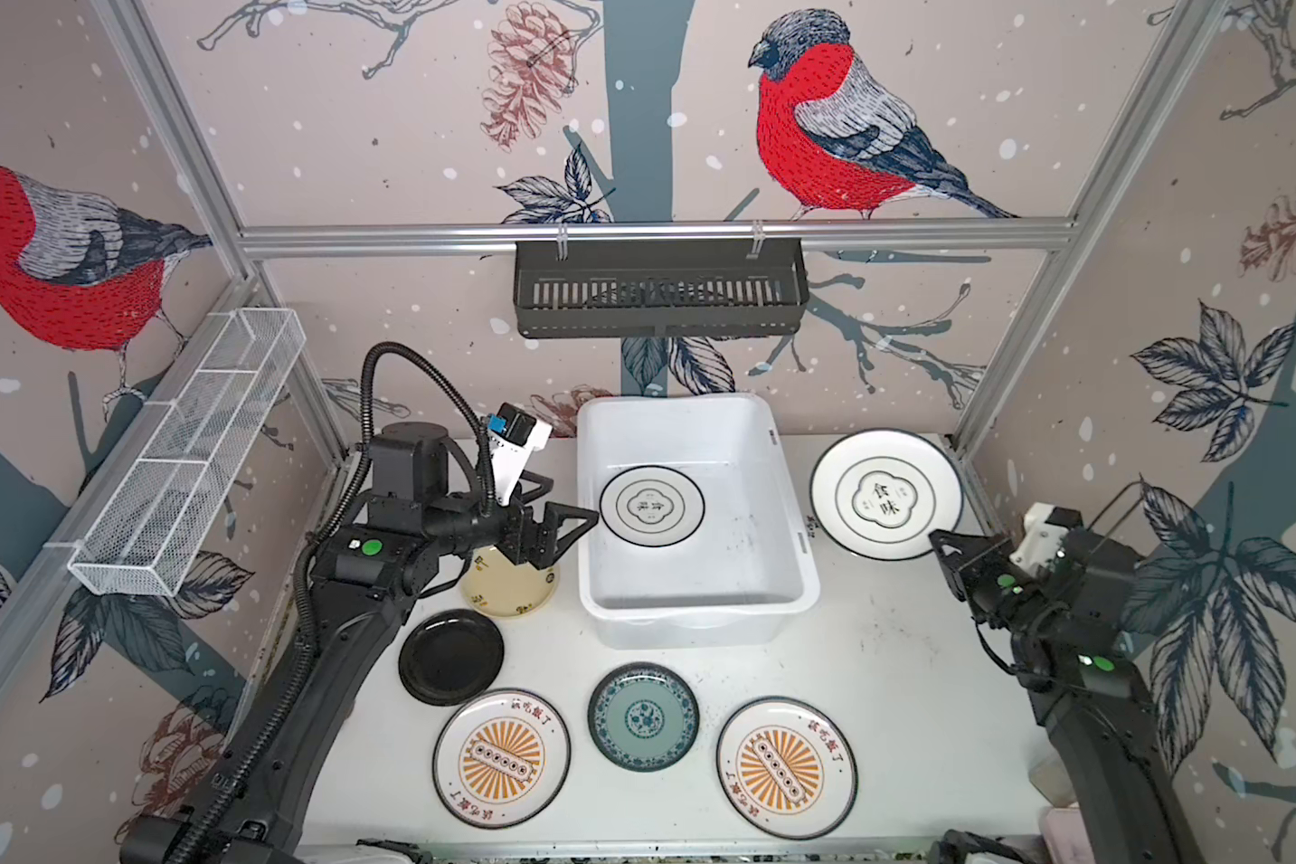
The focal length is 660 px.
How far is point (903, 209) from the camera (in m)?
0.939
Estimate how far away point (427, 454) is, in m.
0.569
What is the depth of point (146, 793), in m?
0.786
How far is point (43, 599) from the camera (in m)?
0.610
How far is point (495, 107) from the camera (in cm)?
84.4
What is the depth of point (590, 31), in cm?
79.1
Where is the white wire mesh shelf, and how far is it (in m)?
(135, 545), 0.707 m
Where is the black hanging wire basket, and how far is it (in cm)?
(615, 289), 108.0 cm
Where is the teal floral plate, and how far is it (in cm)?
(644, 716), 89.8 cm
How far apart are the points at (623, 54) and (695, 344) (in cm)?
44.2
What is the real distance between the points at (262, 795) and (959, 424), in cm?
123.3
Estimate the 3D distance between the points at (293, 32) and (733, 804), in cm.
107.1
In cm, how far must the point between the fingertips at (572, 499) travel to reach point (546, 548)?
10.0
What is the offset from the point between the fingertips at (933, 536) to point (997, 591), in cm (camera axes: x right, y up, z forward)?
0.9, -5.0, -11.7
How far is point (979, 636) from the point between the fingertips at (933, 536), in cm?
14.6
